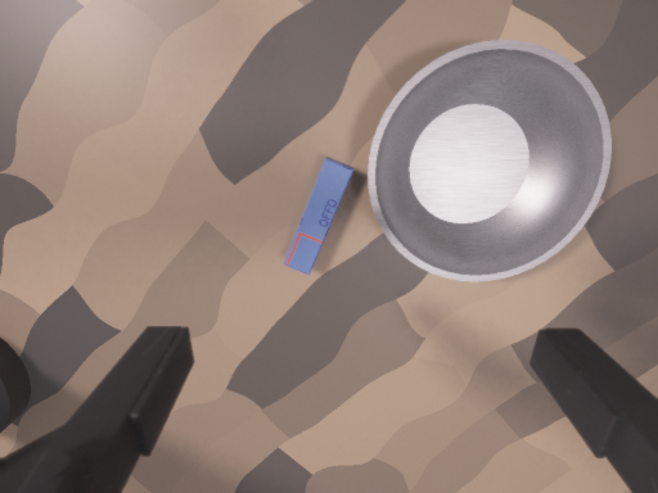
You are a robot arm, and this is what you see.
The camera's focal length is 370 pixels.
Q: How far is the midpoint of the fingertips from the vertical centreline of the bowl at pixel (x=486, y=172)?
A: About 2.7 in.
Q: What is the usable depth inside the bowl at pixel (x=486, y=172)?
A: About 1.1 in.
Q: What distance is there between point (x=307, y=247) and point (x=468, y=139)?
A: About 4.0 in.
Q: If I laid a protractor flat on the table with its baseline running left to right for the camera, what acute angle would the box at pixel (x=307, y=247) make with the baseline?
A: About 68°.
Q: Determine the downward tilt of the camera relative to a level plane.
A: About 72°.
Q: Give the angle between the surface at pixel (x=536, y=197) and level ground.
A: About 36°.
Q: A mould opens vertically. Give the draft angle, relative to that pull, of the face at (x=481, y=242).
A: About 51°.
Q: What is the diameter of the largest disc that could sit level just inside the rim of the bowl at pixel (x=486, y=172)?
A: About 4.0 in.
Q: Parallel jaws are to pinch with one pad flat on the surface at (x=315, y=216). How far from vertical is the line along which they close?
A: About 0°.
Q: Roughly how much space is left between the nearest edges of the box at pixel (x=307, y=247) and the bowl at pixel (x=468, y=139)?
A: About 0.4 in.
